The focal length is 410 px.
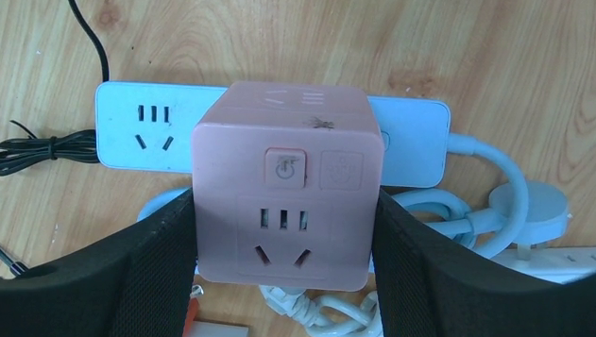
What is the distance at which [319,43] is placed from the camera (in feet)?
0.699

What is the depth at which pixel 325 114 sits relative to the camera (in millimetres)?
138

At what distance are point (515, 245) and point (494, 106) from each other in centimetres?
7.9

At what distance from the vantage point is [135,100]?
196 mm

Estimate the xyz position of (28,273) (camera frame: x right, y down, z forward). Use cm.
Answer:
(-4.8, 1.9, 7.4)

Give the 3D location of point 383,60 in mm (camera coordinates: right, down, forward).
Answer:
(46, -58, 214)

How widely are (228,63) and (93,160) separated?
9.1cm

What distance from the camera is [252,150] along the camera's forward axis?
12.6 cm

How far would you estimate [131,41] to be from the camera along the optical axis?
21.6 cm

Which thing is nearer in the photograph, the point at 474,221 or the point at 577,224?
the point at 474,221

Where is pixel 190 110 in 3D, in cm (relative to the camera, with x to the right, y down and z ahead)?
(-5.2, -2.8, 19.7)

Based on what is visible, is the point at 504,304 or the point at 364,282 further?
the point at 364,282

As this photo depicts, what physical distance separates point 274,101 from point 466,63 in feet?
0.396

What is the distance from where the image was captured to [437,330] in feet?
0.246

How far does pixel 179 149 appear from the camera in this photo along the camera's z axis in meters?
0.201

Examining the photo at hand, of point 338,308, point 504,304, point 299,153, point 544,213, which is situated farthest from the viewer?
point 338,308

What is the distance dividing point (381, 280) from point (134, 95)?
14.4 cm

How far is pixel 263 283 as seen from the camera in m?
0.138

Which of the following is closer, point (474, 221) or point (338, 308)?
point (474, 221)

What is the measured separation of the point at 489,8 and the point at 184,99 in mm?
164

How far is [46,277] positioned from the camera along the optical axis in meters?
0.069

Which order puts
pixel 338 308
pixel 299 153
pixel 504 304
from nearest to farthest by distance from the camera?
pixel 504 304, pixel 299 153, pixel 338 308
